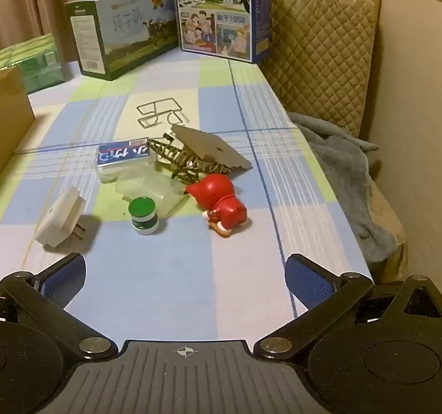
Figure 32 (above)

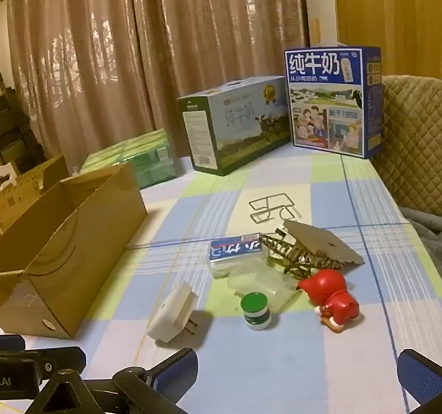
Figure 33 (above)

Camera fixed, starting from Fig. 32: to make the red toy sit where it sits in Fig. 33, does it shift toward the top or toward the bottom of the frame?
Toward the bottom.
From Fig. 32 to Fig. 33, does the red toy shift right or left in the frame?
Right.
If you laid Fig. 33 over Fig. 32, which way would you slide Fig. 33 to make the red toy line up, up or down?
Up.
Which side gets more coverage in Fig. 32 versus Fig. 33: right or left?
Right.
